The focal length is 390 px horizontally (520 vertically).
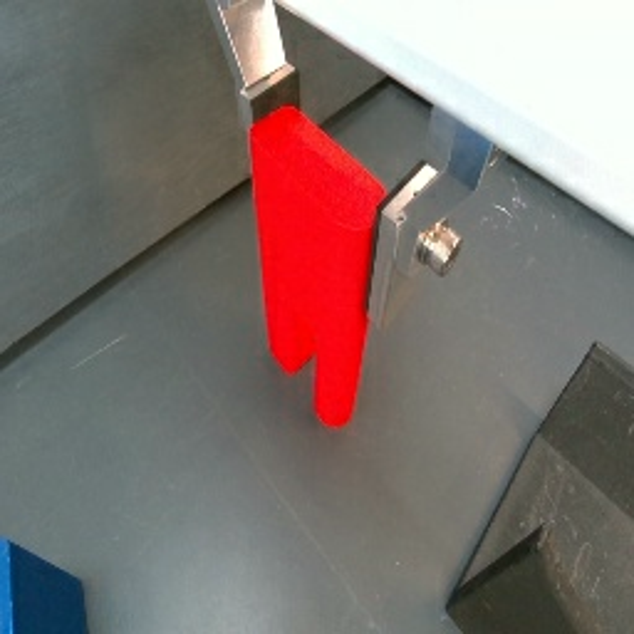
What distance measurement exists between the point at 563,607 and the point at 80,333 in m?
0.23

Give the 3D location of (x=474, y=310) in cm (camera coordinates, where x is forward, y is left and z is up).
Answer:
(22.5, -9.6, 0.3)

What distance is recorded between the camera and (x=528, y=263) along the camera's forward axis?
0.24 metres

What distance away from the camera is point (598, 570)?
155 mm

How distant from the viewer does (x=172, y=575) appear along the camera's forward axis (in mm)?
158

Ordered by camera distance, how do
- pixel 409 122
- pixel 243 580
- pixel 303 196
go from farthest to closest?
pixel 409 122, pixel 243 580, pixel 303 196

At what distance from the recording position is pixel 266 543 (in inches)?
6.49

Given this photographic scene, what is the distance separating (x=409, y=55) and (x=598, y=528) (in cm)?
17.2

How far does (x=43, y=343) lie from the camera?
0.21m

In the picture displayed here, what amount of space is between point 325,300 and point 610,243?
8.92 inches

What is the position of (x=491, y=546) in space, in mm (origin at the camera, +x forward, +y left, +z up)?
(159, -76, -71)

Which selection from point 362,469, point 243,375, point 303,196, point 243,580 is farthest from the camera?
point 243,375

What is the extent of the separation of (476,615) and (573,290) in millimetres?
168

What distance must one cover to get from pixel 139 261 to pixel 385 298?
6.85 inches

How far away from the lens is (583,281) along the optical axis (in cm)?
23.7

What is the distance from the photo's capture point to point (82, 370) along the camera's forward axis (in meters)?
0.20

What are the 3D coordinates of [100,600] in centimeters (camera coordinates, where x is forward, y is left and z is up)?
(15.4, 8.4, -8.6)

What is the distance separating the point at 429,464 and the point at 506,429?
0.04 metres

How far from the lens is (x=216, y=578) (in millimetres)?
158

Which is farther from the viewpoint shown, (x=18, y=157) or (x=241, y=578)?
(x=18, y=157)

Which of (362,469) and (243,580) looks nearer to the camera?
(243,580)

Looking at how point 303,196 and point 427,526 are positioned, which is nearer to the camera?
point 303,196

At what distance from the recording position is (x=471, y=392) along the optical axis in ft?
0.66
